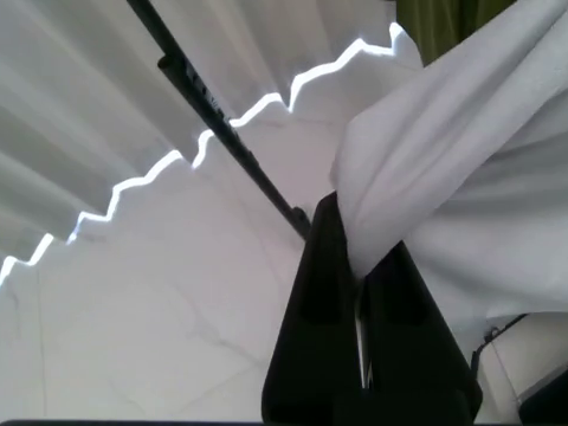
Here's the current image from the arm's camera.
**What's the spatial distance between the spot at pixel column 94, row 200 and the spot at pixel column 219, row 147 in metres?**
0.50 m.

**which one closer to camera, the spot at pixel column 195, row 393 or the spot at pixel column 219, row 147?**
The spot at pixel column 195, row 393.

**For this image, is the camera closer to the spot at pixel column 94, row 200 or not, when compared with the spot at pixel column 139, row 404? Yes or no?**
No.

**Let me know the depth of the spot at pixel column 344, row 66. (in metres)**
1.44 m.

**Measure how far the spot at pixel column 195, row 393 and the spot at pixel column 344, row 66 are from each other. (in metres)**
1.20 m.

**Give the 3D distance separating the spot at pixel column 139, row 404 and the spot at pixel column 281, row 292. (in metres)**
0.49 m.

